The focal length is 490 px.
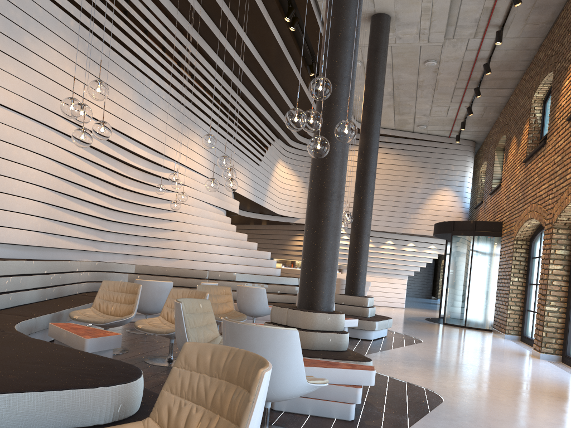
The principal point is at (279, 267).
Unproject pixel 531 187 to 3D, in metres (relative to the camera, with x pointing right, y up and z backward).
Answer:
(5.01, 1.59, -9.80)

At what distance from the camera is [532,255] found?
10624mm

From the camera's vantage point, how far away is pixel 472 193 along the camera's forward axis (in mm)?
18910

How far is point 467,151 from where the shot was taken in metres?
17.1

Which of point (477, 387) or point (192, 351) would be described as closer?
point (192, 351)

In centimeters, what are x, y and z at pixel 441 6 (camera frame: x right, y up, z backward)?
(287, 464, -875)

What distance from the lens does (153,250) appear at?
30.4 ft

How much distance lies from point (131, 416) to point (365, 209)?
7.51 meters

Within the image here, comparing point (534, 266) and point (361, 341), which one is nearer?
point (361, 341)

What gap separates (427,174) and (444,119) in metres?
2.31

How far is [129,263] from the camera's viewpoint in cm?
911

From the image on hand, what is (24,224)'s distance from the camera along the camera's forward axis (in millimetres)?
5663

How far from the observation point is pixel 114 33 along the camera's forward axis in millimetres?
6893

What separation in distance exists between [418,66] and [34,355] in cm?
1146

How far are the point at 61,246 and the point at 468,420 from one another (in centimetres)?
553

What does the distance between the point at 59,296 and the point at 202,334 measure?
3.62 metres

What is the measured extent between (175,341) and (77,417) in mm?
4617

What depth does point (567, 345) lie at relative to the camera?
786 cm

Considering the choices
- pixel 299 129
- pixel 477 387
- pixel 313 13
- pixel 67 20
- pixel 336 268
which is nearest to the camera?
pixel 299 129

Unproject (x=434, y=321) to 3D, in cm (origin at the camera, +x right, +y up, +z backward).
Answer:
(434, -152, -1382)

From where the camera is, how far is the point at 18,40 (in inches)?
208

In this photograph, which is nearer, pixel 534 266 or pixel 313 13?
pixel 313 13

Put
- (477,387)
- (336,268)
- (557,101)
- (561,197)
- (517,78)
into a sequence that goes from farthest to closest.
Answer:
(517,78)
(557,101)
(561,197)
(477,387)
(336,268)
